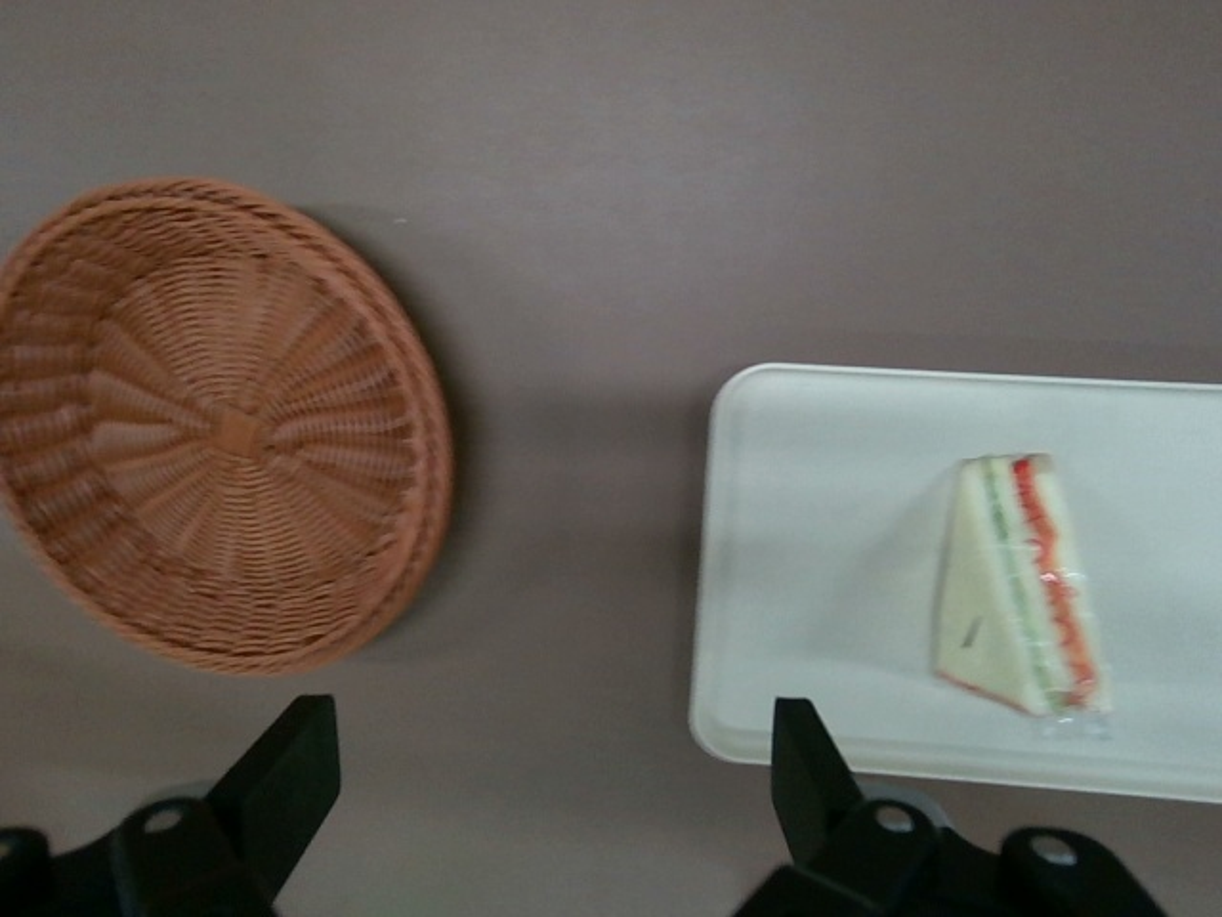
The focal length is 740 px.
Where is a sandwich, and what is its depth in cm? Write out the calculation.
Pixel: (1016, 587)
Edge pixels: (984, 456), (1026, 713)
Apparent size = √((1026 − 984)² + (713 − 456)²) = 260 px
Actual size ≈ 14.6 cm
Distance = focal length × actual size / apparent size = 740 × 14.6 / 260 = 41.6 cm
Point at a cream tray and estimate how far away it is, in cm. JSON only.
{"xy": [802, 575], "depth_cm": 46.5}
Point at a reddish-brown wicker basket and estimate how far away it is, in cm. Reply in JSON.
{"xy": [216, 426], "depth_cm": 46.2}
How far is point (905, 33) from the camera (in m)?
0.384
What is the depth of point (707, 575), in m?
0.470
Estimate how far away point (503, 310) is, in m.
0.441
